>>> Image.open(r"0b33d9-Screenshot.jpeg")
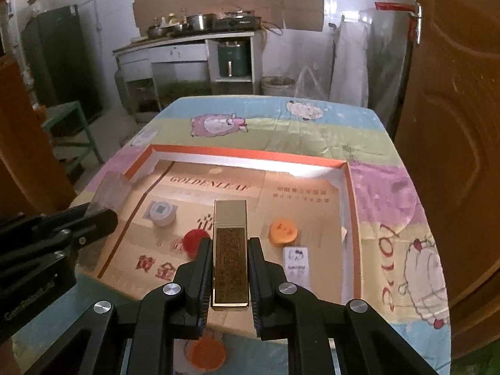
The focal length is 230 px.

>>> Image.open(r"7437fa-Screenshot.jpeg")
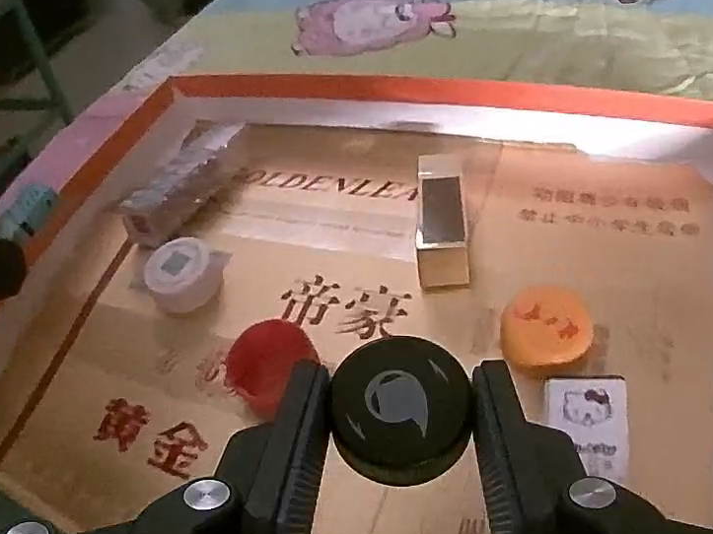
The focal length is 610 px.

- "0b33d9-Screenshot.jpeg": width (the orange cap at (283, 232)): 3.1 centimetres
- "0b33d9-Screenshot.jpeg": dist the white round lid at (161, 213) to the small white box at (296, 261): 15.9 centimetres
